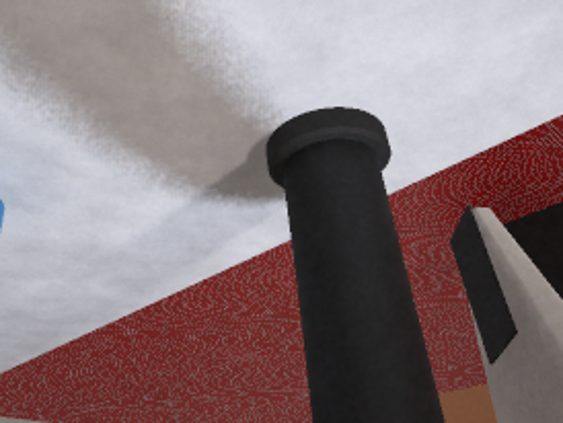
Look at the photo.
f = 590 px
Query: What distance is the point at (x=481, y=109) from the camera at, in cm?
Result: 43.7 centimeters
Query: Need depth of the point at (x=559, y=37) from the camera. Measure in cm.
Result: 38.0 centimeters
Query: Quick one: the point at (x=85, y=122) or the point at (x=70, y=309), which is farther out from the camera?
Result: The point at (x=70, y=309)
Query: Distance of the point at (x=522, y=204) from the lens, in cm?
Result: 224.8 centimeters
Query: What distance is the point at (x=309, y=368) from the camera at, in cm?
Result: 35.8 centimeters
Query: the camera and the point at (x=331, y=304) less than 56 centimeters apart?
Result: Yes
